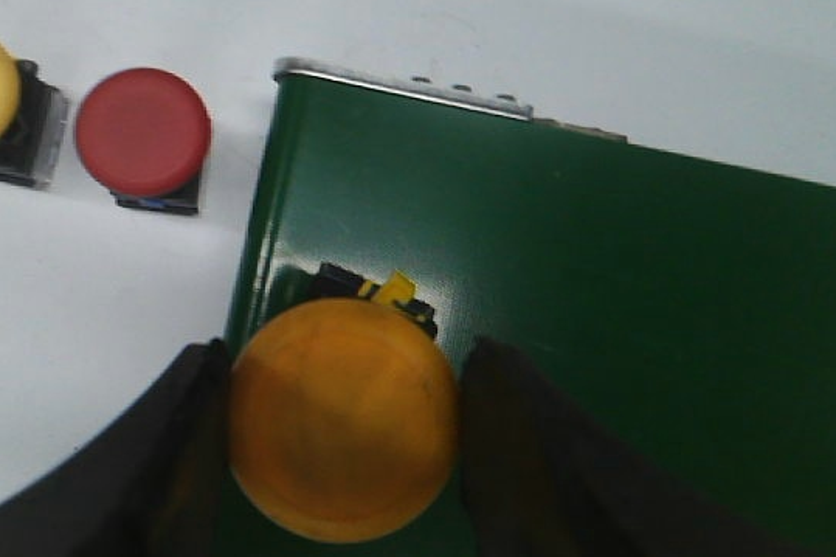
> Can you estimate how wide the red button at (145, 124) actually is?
38 mm.
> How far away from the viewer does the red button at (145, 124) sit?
221 mm.
